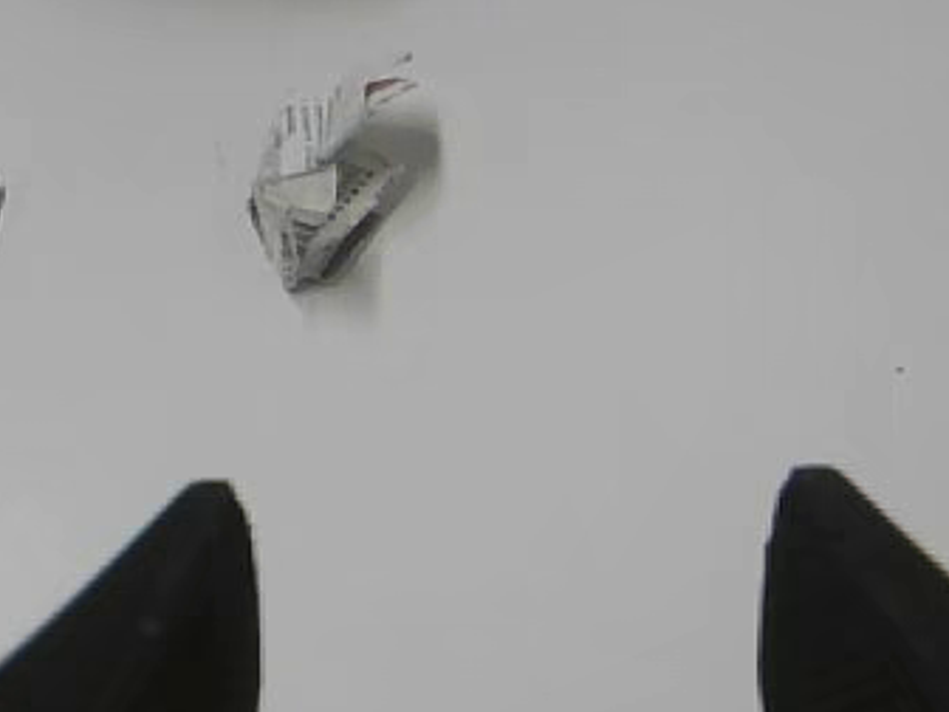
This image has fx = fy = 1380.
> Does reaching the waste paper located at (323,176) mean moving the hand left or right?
Left
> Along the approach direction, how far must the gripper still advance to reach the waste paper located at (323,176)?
About 0.305 metres
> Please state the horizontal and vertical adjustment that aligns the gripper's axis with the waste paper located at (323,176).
0.055 metres to the left, then 0.071 metres down
